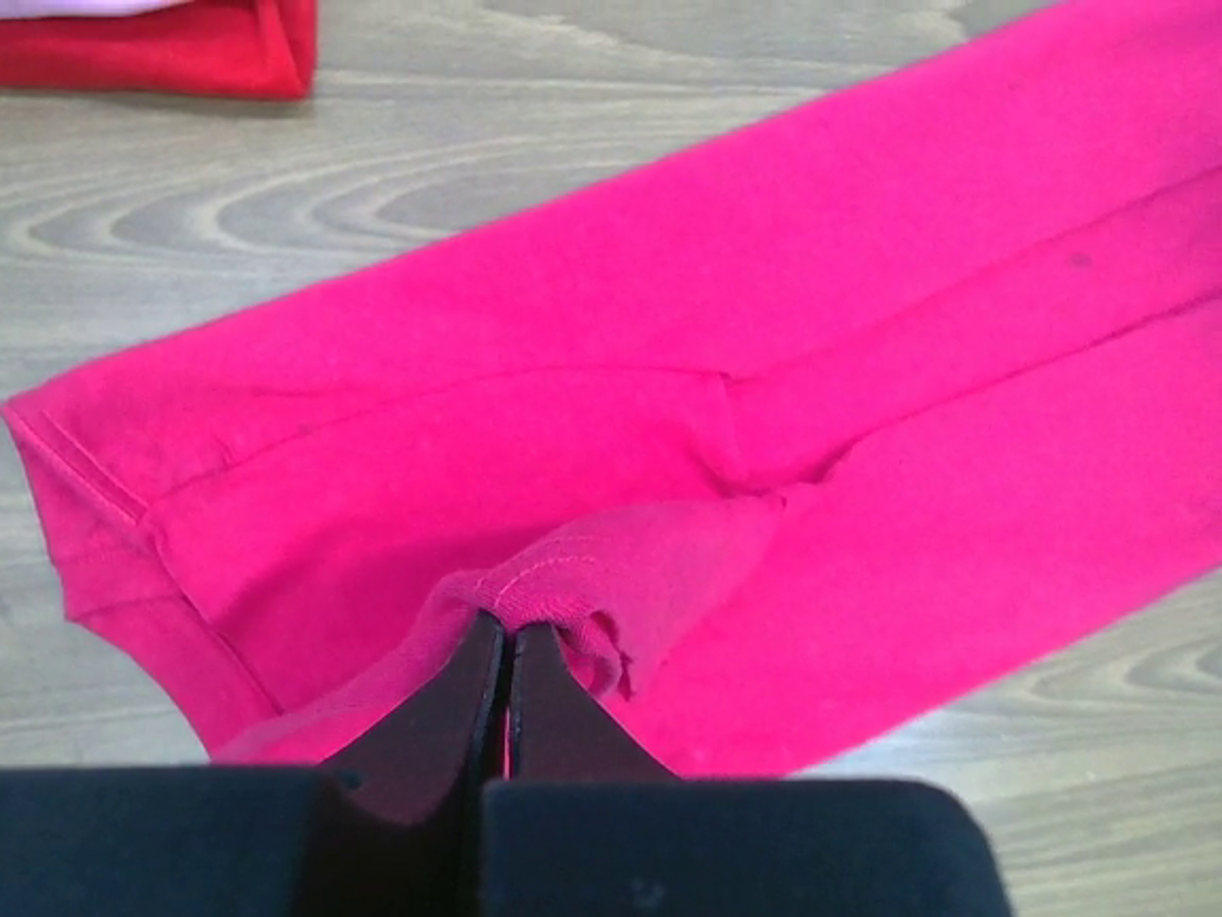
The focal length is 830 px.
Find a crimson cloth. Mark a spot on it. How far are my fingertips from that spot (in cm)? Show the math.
Where the fingertips would meet: at (513, 624), depth ≈ 14.9 cm
Crimson cloth: at (824, 412), depth ≈ 32.6 cm
Ahead = object depth - fingertip depth = 32.6 - 14.9 = 17.7 cm
Right of the fingertips ≈ 11.5 cm
Down from the fingertips ≈ -6.1 cm
Total distance = √(ahead² + right² + down²) = √(17.7² + 11.5² + (-6.1)²) = 22.0 cm
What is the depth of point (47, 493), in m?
0.283
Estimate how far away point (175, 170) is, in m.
0.293
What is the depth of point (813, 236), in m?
0.322
